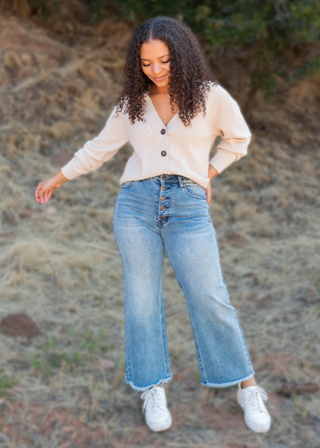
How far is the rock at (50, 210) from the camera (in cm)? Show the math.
Edge pixels: (43, 210), (56, 210)
Actual span ≈ 13.7 cm
Span in the image = 56 - 43 = 13 px
Focal length ≈ 530 px
Distance from the camera = focal length · actual span / span in the image = 530 · 13.7 / 13 = 558.5 cm
